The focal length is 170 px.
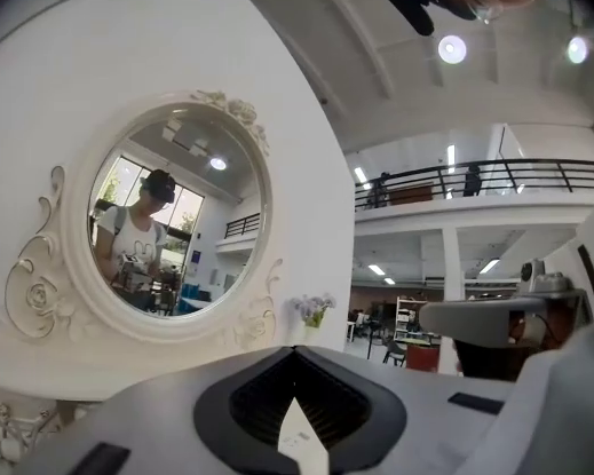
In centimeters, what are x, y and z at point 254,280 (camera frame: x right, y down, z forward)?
(-12.2, 12.4, 47.4)

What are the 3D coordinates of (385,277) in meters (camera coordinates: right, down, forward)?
(3.170, 1.386, 5.695)

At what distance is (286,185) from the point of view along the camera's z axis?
2.132 ft

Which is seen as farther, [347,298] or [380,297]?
[380,297]

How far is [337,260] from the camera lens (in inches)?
38.32

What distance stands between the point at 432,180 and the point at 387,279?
4.034 m

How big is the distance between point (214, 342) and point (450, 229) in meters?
3.183

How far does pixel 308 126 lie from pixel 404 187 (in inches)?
123.90

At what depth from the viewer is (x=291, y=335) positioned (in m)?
0.581

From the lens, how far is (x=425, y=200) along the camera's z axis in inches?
109.37

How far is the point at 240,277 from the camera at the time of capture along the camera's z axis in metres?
0.474

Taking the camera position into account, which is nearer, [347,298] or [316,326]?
[316,326]

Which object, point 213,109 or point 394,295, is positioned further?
point 394,295

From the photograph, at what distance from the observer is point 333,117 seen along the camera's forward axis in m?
4.273

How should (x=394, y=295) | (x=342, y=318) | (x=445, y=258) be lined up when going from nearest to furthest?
1. (x=342, y=318)
2. (x=445, y=258)
3. (x=394, y=295)

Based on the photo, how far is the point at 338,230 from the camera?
1.030 metres

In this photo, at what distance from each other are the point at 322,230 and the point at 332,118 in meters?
4.830

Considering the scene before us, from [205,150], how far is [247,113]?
0.626 feet

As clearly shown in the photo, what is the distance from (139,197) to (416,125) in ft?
17.639

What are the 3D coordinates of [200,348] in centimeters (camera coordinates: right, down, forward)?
(-23.0, 26.0, 32.6)

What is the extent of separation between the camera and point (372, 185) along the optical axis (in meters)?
3.819

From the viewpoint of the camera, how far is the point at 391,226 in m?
2.940

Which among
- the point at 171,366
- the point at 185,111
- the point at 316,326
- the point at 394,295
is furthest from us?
the point at 394,295
